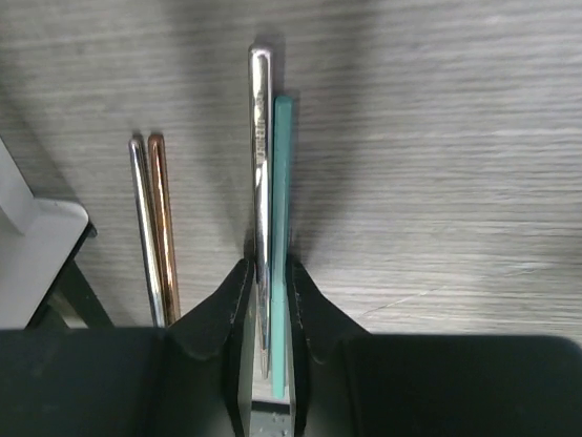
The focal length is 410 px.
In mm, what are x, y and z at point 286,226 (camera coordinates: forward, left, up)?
(128, 2, -2)

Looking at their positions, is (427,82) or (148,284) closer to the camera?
(427,82)

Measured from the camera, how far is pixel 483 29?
8.2 centimetres

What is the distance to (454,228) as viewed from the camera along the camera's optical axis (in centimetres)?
12.3

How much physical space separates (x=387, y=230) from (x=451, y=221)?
1.9 centimetres

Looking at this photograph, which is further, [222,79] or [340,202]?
[340,202]

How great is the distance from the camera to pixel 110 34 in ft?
0.301

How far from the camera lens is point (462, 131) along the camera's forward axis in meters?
0.099

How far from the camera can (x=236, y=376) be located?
0.259 feet

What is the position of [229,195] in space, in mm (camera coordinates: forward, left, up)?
(125, 19, 7)

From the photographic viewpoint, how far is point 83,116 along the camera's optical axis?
0.110 meters

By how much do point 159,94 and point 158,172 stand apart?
0.083ft

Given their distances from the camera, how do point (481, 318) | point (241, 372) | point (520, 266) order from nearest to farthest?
point (241, 372) < point (520, 266) < point (481, 318)

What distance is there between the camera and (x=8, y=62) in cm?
10.0

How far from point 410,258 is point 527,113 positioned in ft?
0.191

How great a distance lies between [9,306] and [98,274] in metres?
0.053

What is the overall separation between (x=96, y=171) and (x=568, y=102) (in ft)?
0.414

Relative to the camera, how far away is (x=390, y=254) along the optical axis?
136mm

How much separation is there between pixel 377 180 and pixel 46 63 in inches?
3.54

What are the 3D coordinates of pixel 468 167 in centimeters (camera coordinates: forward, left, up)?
(10.6, -4.5, 1.3)

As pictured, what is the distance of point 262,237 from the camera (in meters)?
0.131

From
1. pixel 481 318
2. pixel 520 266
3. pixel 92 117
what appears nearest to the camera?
pixel 92 117
